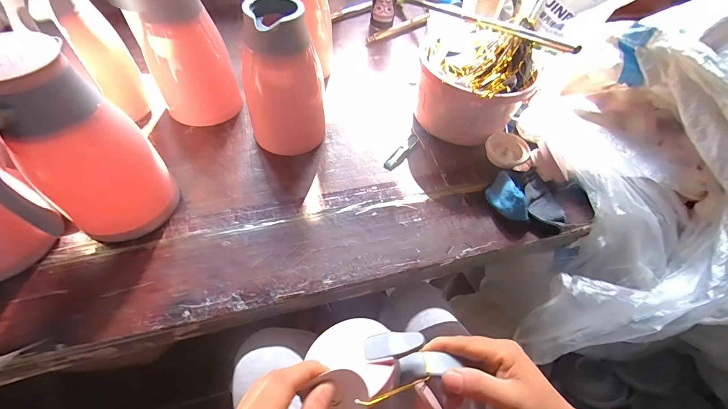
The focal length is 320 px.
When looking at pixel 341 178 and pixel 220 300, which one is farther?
pixel 341 178

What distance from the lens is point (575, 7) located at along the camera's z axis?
154.4 cm

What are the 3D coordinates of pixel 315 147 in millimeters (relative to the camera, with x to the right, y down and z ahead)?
(-92, -109, 610)

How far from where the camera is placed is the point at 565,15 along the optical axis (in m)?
1.573

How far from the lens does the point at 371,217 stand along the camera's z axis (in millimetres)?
529

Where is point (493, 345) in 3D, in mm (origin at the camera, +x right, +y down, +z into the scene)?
(118, 129, 293)

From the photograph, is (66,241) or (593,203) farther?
(593,203)

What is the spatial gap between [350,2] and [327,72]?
44.0cm

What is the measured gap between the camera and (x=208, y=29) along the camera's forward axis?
0.542m

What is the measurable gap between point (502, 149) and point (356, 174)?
0.284 meters

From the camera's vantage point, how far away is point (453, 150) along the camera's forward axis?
64.4 cm

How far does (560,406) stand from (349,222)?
34.4 cm

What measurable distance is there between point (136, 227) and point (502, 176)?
592 millimetres

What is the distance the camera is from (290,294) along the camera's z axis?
1.457 feet

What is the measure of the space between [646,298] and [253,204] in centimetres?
62.9

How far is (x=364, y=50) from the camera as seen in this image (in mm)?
823

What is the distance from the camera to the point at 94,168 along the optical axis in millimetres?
397

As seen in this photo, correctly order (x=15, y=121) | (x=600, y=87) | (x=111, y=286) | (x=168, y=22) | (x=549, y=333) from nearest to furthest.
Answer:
1. (x=15, y=121)
2. (x=111, y=286)
3. (x=168, y=22)
4. (x=549, y=333)
5. (x=600, y=87)

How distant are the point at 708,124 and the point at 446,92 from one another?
429 millimetres

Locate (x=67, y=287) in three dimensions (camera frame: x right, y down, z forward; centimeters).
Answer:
(-39.3, 11.0, 42.4)

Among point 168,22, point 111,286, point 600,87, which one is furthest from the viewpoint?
point 600,87

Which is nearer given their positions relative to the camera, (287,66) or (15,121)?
(15,121)

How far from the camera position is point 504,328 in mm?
780
